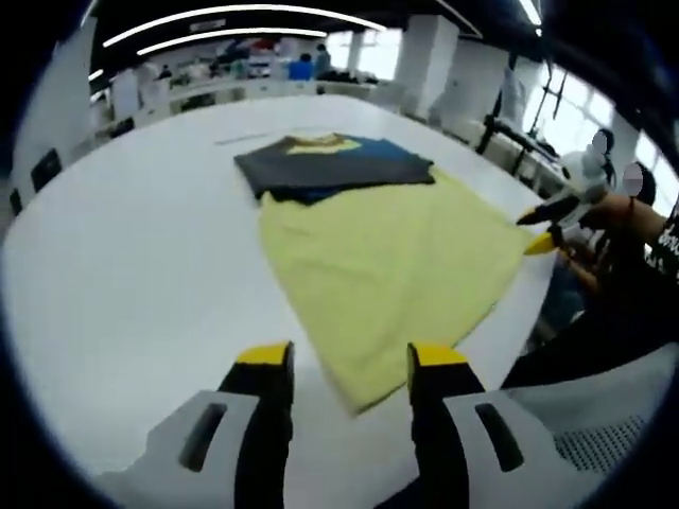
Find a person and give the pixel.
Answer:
(636, 255)

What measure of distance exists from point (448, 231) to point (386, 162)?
0.178 metres

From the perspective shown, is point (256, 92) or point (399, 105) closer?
point (256, 92)

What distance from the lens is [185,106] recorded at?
9.136 feet

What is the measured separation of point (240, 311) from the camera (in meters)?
0.151

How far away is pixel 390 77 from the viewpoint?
379.6 cm

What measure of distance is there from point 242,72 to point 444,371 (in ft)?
19.351

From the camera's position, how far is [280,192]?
0.253 metres

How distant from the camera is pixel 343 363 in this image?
0.137 metres

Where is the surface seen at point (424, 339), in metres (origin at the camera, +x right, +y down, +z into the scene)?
(0.059, 0.070, 0.157)

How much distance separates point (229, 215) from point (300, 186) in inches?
3.65

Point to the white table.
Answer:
[127, 276]

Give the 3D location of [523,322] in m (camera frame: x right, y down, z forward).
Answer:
(0.187, 0.078, 0.177)

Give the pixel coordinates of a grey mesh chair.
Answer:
(594, 423)

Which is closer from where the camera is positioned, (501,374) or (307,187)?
(501,374)

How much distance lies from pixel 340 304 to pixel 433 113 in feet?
12.421

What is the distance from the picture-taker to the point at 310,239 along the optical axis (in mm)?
214

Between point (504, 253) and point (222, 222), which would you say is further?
point (504, 253)

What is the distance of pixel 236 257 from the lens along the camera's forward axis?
186 mm

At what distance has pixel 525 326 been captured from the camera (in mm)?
174
